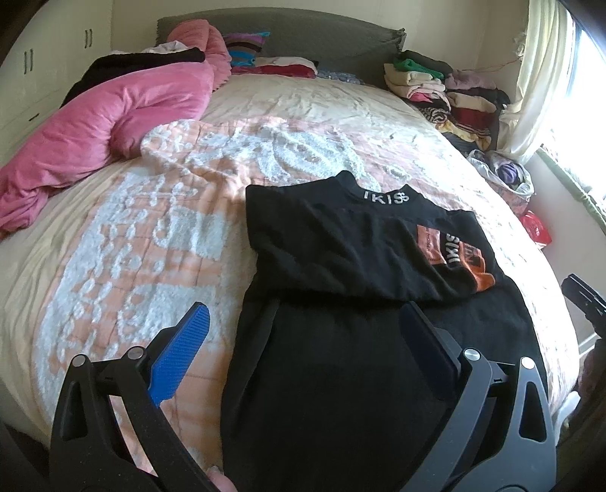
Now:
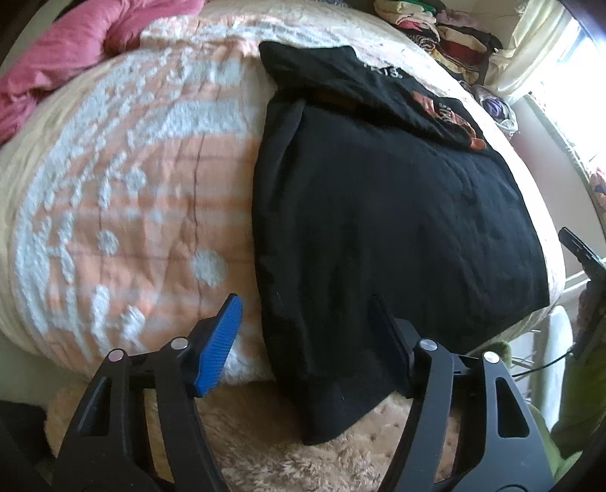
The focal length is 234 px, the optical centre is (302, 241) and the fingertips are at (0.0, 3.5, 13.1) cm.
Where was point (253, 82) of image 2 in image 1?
[235, 251]
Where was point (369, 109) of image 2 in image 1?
[352, 299]
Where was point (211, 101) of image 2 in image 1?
[190, 287]
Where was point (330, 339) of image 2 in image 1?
out of view
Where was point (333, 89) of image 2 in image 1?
[309, 289]
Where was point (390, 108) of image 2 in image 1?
[377, 290]
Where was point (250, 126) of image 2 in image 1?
[224, 331]
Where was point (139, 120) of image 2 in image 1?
[128, 297]
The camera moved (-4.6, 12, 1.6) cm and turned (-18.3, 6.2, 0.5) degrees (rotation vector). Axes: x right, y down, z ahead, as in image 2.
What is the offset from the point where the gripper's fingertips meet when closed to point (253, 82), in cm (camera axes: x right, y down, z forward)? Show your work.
Same point in image 1: (235, 251)
Lens distortion: too large to triangulate
Estimated depth ≈ 22.2 cm
Right of the camera ≈ -5.7 cm
Down from the camera ≈ -18.5 cm
From the fingertips = (right, down, depth) - fingertips = (-5.7, -18.5, 22.2) - (0.0, 3.5, 13.1) = (-5.7, -22.0, 9.1) cm
Between the fingers? no
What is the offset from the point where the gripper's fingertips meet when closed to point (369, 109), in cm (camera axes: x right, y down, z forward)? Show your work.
Same point in image 1: (352, 299)
Lens distortion: too large to triangulate
Estimated depth ≈ 20.8 cm
Right of the camera ≈ 6.9 cm
Down from the camera ≈ -13.7 cm
From the fingertips = (right, down, depth) - fingertips = (6.9, -13.7, 20.8) - (0.0, 3.5, 13.1) = (6.9, -17.2, 7.7) cm
Between the fingers? no
